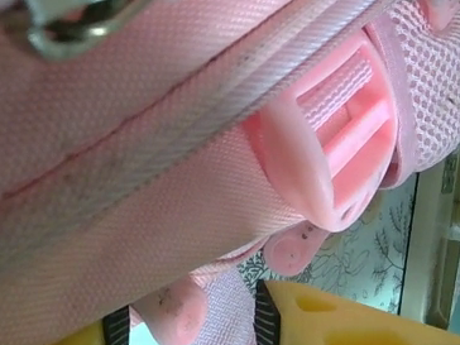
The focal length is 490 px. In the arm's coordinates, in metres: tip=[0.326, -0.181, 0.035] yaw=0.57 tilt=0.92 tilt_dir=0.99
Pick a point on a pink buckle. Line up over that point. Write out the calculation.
Pink buckle: pixel (332, 134)
Going straight down, the gripper lands at: (188, 300)
Gap right in the picture ~ 0.025 m
Gap up in the picture ~ 0.030 m
Picture right, in the arm's axes = (cos(yaw), sin(yaw)) = (cos(0.57), sin(0.57)) = (0.842, 0.540)
Picture up, in the arm's axes = (-sin(yaw), cos(yaw)) = (-0.540, 0.842)
Move = gap right * picture right + gap up * picture up = 0.025 * (0.842, 0.540) + 0.030 * (-0.540, 0.842) = (0.005, 0.039) m
Goal = tip + move = (0.326, -0.181) + (0.005, 0.039) = (0.331, -0.142) m
Length of the move = sqrt(0.005**2 + 0.039**2) = 0.039 m
Lined up to begin with (within 0.02 m)? 0.039 >= 0.02, so no
